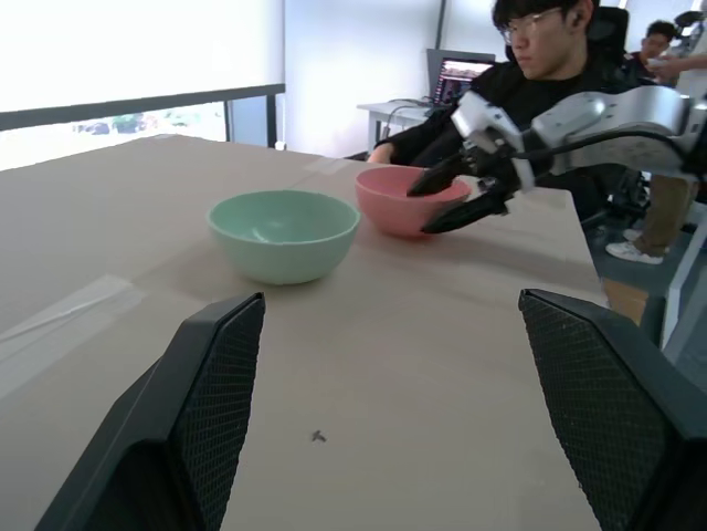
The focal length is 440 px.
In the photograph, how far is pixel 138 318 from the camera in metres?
0.34

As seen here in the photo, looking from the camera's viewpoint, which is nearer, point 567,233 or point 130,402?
point 130,402

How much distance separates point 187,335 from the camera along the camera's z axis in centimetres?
7.5

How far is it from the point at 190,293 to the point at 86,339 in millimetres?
85

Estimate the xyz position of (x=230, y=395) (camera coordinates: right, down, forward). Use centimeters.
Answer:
(-2.2, 2.3, 7.7)

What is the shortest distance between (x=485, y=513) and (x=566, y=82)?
3.201ft

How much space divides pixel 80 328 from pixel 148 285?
0.07 meters

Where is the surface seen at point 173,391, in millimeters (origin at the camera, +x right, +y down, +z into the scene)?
(-26, 18, 63)

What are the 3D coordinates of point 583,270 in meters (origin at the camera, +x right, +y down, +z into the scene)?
(0.244, 0.003, 0.460)

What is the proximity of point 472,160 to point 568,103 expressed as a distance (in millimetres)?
106

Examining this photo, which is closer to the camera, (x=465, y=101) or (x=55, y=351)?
(x=55, y=351)

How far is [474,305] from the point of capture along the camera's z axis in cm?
38.3

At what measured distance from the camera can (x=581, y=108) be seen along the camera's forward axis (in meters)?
0.41

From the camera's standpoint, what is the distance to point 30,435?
0.24 m

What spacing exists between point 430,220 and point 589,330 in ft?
1.30

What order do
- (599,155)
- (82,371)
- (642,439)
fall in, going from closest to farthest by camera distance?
(642,439) → (82,371) → (599,155)

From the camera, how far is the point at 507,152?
1.342 ft

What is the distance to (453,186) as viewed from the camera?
1.644 feet

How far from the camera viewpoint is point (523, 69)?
0.94 metres

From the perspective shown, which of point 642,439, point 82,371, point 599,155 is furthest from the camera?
point 599,155

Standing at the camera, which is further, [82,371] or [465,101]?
[465,101]

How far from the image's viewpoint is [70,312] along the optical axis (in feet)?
1.12
